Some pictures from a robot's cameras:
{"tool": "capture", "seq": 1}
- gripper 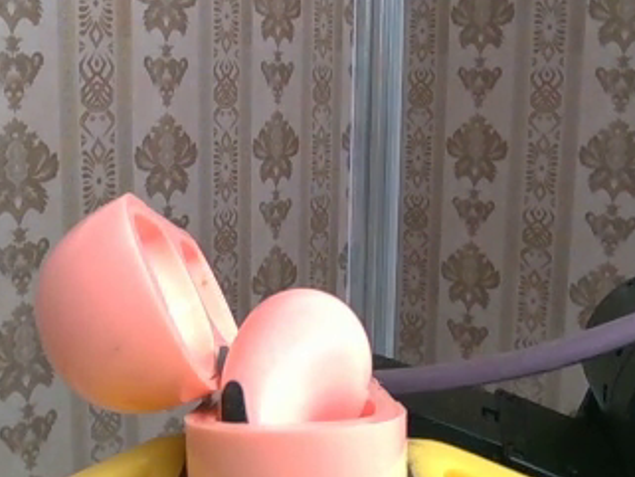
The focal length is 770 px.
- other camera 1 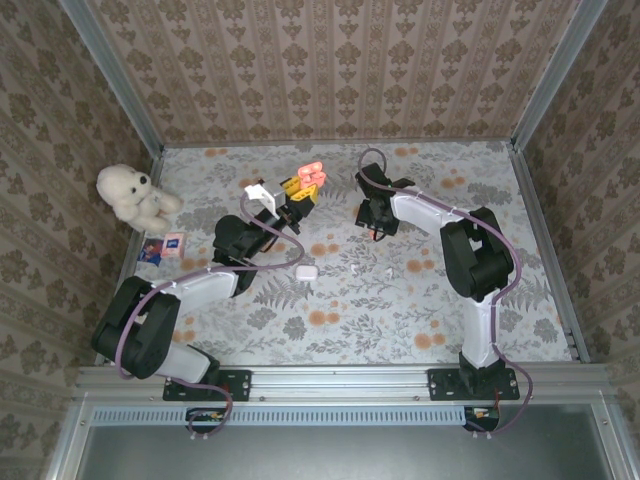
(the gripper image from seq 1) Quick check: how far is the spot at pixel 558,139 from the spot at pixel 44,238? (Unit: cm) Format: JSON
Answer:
{"answer_cm": 48.2}
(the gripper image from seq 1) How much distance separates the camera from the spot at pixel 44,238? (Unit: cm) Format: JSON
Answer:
{"answer_cm": 56.8}
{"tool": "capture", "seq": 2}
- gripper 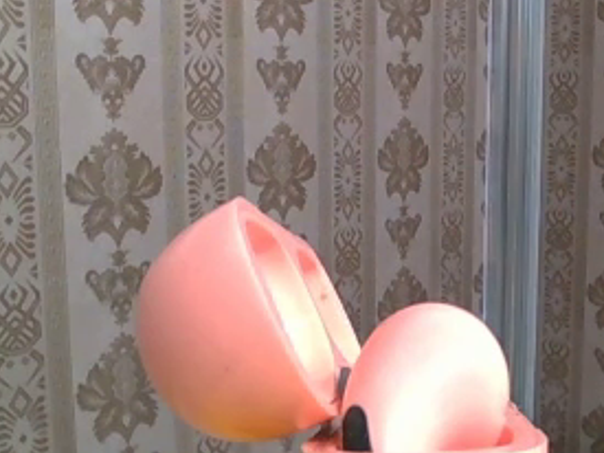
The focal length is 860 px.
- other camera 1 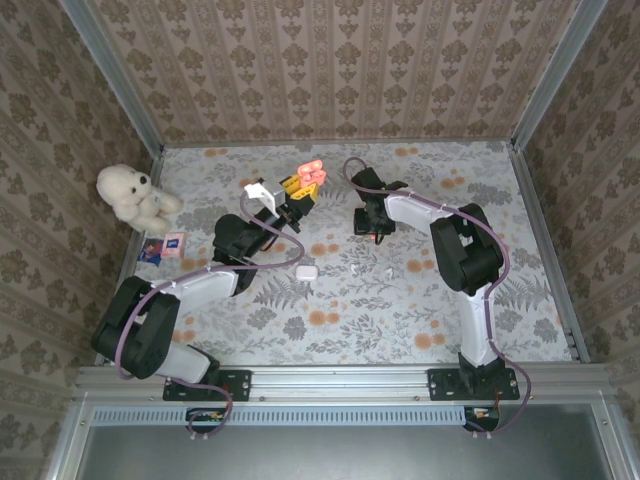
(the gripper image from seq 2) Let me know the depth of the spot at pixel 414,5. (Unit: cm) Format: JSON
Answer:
{"answer_cm": 74.3}
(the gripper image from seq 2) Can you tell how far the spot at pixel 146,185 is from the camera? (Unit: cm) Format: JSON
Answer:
{"answer_cm": 58.7}
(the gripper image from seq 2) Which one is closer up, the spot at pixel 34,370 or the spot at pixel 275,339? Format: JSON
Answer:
{"answer": "spot at pixel 275,339"}
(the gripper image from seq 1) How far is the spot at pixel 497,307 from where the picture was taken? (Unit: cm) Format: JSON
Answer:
{"answer_cm": 81.6}
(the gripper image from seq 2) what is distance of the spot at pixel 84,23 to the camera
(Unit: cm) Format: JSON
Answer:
{"answer_cm": 54.3}
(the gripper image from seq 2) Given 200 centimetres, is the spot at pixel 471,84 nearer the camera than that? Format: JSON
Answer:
{"answer": true}
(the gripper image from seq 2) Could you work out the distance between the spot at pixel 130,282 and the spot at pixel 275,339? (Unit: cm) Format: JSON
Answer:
{"answer_cm": 52.0}
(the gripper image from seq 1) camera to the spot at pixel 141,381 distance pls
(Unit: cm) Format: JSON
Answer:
{"answer_cm": 8.1}
